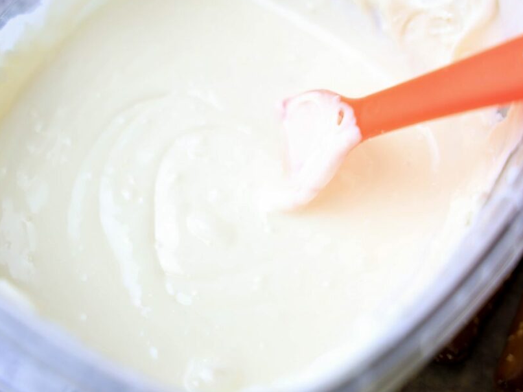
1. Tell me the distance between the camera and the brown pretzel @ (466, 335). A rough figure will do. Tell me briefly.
Roughly 306 millimeters from the viewpoint.
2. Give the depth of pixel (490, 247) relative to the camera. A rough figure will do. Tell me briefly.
Estimated at 244 millimeters.
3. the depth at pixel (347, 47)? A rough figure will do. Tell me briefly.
Depth: 319 millimeters.
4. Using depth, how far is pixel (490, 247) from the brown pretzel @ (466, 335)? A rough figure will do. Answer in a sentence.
My estimate is 68 millimeters.
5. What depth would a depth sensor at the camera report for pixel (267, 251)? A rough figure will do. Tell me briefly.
Maybe 277 millimeters.
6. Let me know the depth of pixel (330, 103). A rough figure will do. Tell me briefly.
About 283 millimeters.
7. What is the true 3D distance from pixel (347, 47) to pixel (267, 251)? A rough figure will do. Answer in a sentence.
It's about 76 millimeters.
